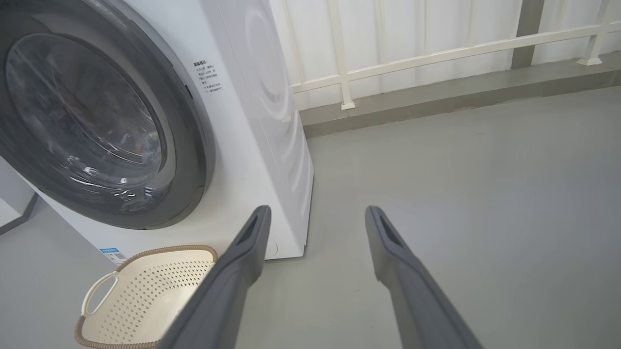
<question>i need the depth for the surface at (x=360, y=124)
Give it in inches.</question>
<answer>42.4 in</answer>
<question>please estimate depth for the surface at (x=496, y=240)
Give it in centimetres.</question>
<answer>50.0 cm</answer>
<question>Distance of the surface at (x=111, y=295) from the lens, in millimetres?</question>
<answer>515 mm</answer>
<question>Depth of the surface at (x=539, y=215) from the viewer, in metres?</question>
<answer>0.518 m</answer>
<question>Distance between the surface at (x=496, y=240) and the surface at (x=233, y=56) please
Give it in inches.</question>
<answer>24.8 in</answer>
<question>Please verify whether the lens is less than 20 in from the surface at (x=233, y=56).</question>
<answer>yes</answer>
